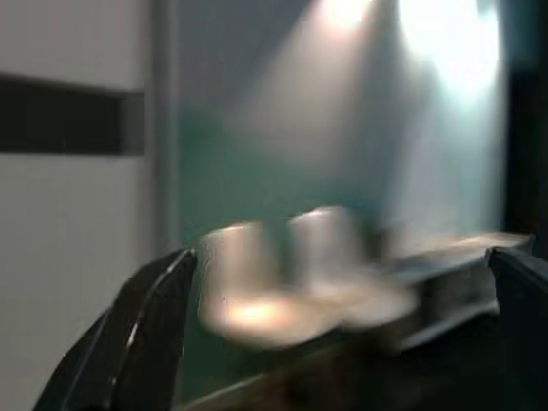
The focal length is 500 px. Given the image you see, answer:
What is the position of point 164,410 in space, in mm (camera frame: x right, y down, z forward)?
(-19, 36, 91)

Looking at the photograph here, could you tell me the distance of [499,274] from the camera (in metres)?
0.103

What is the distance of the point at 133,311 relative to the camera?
83 mm

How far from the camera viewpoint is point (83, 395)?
0.224ft

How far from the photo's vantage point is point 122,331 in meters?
0.079

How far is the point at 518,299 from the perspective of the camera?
0.300ft

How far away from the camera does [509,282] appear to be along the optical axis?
0.097 m

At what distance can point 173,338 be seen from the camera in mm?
97

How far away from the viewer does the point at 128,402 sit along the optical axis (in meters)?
0.074

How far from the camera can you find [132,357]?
7.6 centimetres
